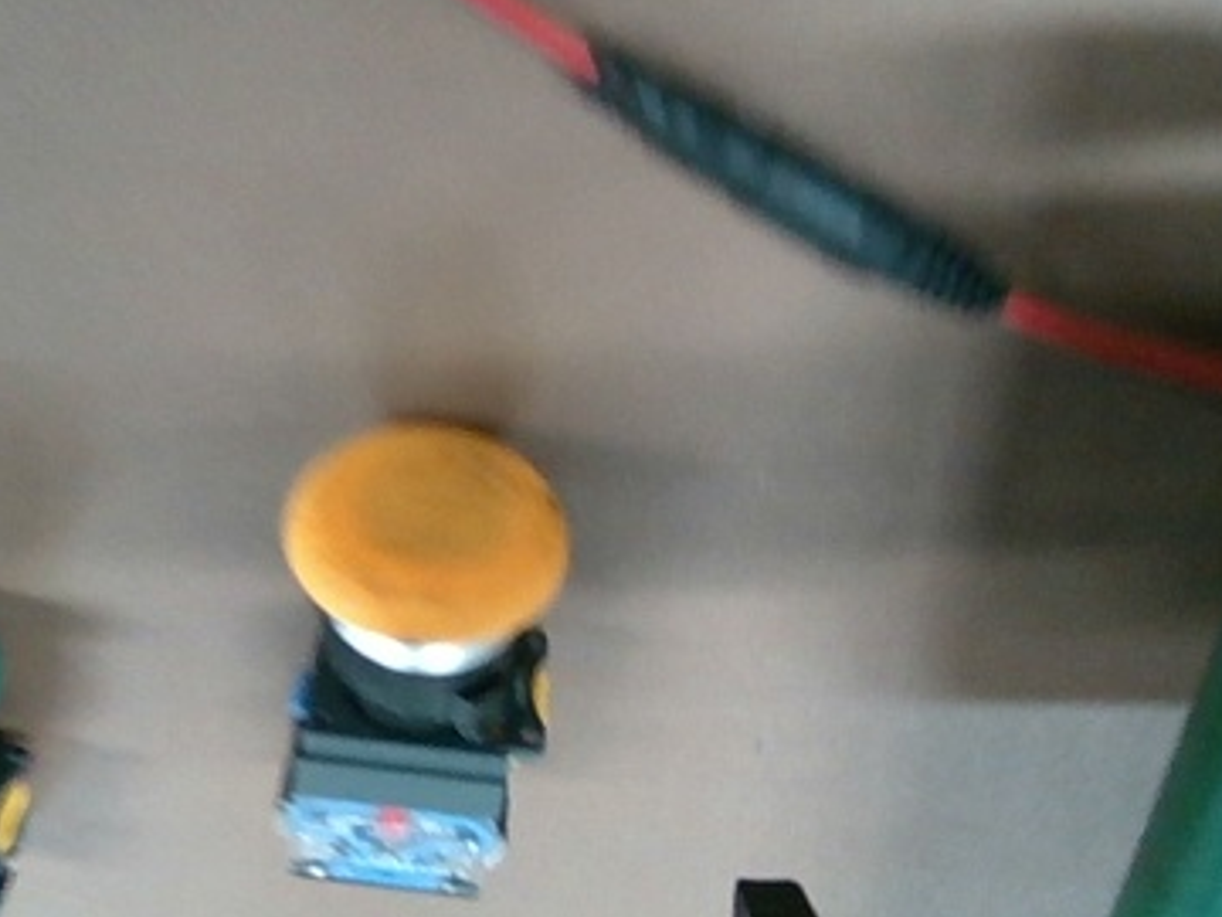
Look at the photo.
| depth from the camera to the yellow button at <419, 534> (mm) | 180 |
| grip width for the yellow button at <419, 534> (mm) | 39 |
